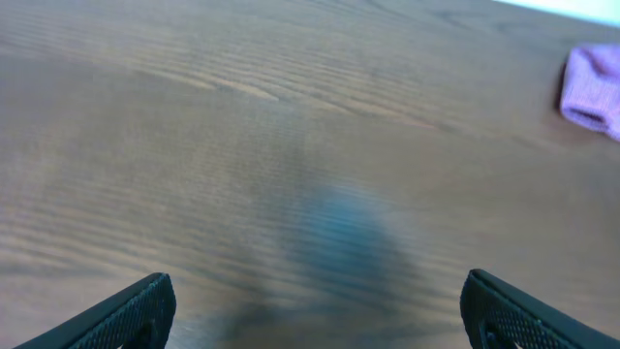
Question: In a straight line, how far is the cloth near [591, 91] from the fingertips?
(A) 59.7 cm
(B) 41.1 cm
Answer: B

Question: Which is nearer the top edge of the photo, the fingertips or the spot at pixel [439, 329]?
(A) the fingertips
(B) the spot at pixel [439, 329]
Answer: A

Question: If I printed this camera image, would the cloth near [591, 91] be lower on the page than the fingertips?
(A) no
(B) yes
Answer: A

